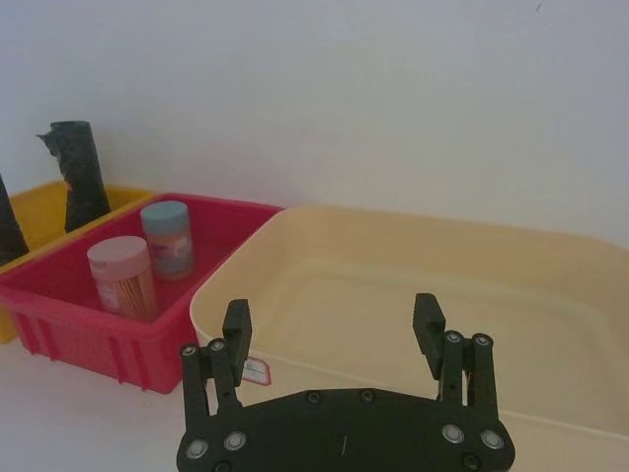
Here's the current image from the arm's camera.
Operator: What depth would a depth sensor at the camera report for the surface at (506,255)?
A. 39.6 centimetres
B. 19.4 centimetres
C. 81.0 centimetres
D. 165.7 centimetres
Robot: A. 39.6 centimetres
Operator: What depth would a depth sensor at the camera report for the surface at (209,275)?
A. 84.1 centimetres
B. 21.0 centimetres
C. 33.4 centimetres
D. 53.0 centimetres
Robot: C. 33.4 centimetres
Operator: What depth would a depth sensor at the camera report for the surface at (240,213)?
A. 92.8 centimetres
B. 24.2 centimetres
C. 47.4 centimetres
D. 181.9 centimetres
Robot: C. 47.4 centimetres
